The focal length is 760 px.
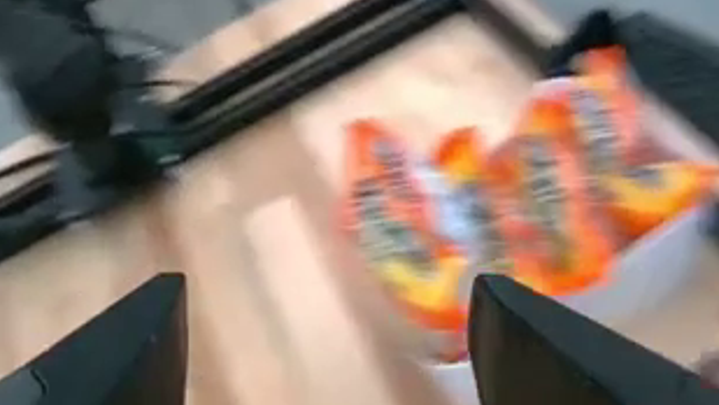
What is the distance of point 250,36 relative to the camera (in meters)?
0.786

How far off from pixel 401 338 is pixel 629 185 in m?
0.178

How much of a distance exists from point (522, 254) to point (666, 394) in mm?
357

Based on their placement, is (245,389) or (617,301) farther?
(245,389)

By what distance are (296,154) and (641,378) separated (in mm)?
595

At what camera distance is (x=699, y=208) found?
44.5 cm

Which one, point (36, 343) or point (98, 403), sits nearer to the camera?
point (98, 403)

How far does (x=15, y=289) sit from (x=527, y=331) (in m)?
0.666

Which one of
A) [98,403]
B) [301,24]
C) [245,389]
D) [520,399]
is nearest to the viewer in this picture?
[98,403]

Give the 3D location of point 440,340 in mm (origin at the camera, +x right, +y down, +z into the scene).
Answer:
(45, 79, 447)

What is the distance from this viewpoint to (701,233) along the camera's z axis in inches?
19.66

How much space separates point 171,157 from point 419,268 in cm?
32.9

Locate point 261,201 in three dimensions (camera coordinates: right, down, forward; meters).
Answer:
(-0.085, -0.001, 0.641)

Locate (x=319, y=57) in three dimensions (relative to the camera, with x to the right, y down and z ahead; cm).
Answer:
(-4.0, -14.0, 72.2)

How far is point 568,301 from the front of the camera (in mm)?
411

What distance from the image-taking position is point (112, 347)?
0.077 meters

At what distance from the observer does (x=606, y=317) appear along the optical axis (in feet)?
1.463

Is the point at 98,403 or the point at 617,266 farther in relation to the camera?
the point at 617,266

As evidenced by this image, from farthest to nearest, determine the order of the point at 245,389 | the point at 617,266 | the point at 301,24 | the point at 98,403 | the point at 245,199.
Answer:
the point at 301,24, the point at 245,199, the point at 245,389, the point at 617,266, the point at 98,403

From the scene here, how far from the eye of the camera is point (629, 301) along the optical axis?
452 mm

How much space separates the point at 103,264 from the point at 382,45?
12.89 inches

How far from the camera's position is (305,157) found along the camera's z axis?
658mm

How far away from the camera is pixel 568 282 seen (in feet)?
1.351
